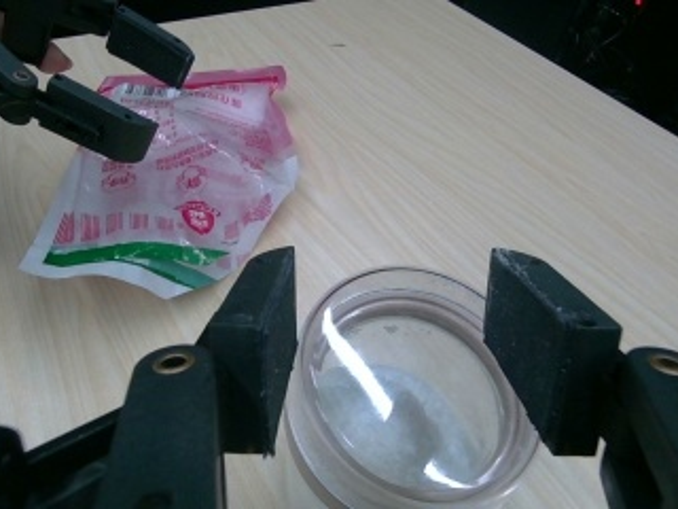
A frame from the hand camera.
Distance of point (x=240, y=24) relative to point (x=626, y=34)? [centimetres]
171.4 cm.
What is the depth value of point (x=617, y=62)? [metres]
1.681 m.
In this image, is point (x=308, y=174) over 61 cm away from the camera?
No.
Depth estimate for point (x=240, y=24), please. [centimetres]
50.1 cm.
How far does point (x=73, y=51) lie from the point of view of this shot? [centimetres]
42.7 cm.
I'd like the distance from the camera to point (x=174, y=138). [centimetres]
29.7 cm.
